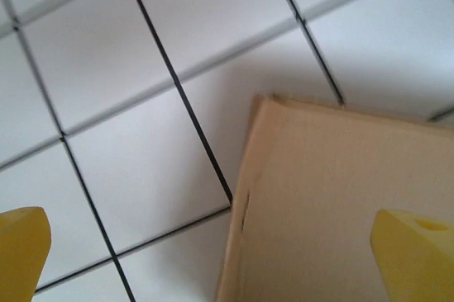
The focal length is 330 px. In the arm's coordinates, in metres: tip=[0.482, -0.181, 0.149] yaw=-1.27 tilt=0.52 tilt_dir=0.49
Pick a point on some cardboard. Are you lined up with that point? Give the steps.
Cardboard: at (321, 167)
Where the gripper would land: (230, 162)
Error right in the image ≈ 0.064 m
Error up in the image ≈ -0.003 m
Image right, in the arm's axes = (cos(yaw), sin(yaw)) = (cos(-1.27), sin(-1.27)) = (0.296, -0.955)
Image up, in the arm's axes = (-sin(yaw), cos(yaw)) = (0.955, 0.296)
Move = error right · image right + error up · image up = 0.064 · (0.296, -0.955) + (-0.003) · (0.955, 0.296) = (0.016, -0.062) m
Target = tip + move = (0.482, -0.181) + (0.016, -0.062) = (0.498, -0.243) m
Length of the move = √(0.016² + (-0.062)²) = 0.064 m
Lined up (within 0.02 m)? 0.064 ≥ 0.02, so no
